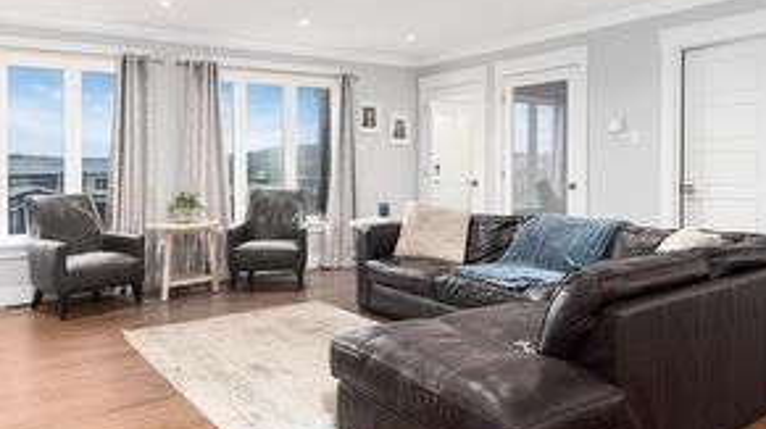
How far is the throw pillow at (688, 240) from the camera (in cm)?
314.8
